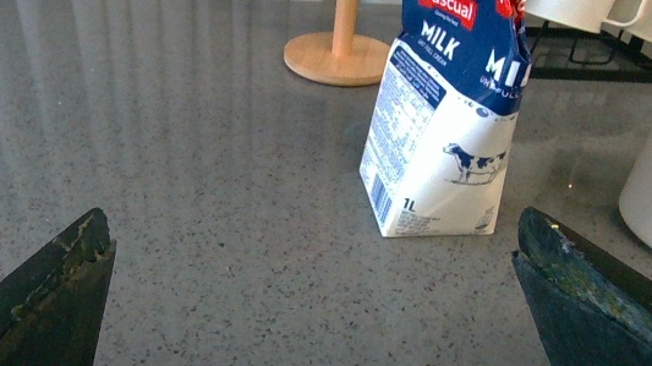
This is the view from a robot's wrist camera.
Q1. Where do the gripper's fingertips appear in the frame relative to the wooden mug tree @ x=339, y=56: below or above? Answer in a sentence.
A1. In the frame, the gripper's fingertips are below the wooden mug tree @ x=339, y=56.

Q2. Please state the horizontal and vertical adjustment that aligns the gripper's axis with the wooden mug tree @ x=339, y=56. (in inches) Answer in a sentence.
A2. Aligning the claw with the wooden mug tree @ x=339, y=56 in the gripper frame takes 3.0 in to the right and 5.6 in down.

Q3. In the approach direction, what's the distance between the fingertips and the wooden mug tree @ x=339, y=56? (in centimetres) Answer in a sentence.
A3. Depth-wise, along the approach, the wooden mug tree @ x=339, y=56 lies in front of the fingers by 41.1 cm.

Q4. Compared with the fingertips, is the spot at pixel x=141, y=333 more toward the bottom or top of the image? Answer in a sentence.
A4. The spot at pixel x=141, y=333 is closer to the bottom edge than the fingertips.

